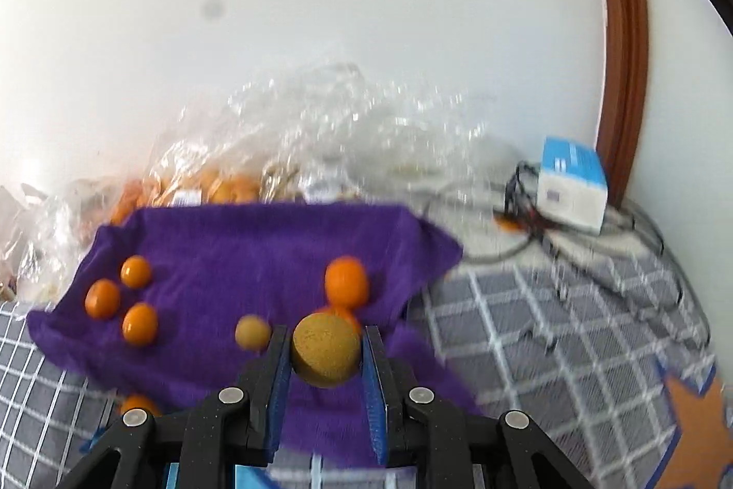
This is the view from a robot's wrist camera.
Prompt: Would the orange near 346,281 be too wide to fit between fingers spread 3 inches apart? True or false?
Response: False.

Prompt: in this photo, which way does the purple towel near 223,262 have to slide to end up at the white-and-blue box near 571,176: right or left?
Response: Right.

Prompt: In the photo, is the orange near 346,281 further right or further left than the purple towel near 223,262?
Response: Right.

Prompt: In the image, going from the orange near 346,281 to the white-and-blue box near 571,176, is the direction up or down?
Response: Up.

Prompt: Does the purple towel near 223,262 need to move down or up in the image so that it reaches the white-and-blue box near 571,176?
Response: Up.

